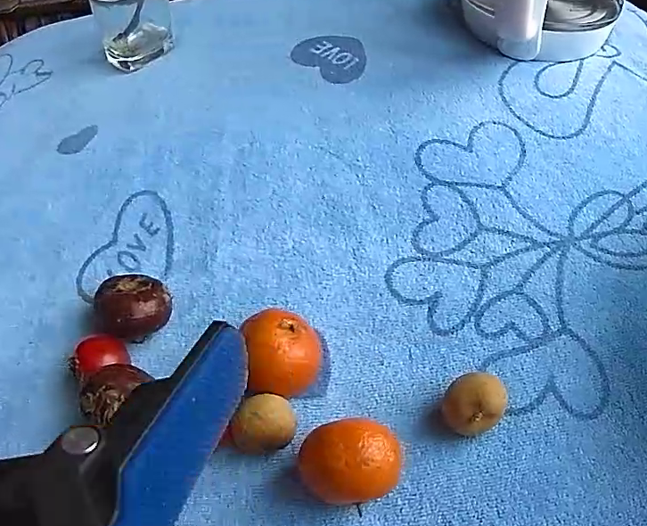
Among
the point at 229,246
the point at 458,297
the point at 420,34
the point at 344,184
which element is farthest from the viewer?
the point at 420,34

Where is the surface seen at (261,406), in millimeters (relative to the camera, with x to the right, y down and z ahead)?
(-27, 59, 220)

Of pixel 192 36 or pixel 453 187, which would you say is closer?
pixel 453 187

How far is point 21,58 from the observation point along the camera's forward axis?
466 millimetres

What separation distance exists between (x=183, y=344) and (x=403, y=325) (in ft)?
0.36

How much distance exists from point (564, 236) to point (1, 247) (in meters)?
0.34

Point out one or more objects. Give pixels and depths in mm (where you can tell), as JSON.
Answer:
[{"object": "tomato", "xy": [101, 351], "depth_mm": 239}, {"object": "glass", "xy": [130, 19]}, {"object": "small tan fruit", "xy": [473, 402], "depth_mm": 212}, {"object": "orange", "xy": [350, 460], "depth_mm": 190}, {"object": "worktop", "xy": [366, 155], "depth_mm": 342}]

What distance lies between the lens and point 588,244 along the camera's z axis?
0.28 m

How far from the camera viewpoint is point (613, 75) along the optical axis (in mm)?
391

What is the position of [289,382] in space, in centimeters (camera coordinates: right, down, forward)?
(-1.6, 5.0, 22.8)

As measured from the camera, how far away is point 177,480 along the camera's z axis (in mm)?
91

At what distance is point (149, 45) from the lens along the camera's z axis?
1.449 feet

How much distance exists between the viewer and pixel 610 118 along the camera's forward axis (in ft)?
1.14

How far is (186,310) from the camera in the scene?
10.99 inches

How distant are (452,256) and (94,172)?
24.0 cm

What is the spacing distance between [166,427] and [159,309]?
0.17 metres

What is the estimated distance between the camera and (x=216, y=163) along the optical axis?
34.6 centimetres

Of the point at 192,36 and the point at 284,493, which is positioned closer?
the point at 284,493
